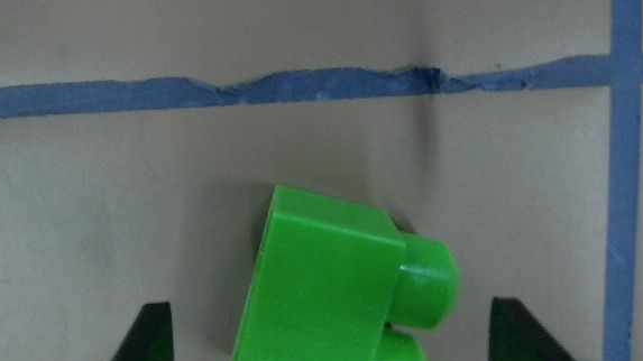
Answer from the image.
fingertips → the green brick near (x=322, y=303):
2.1 cm
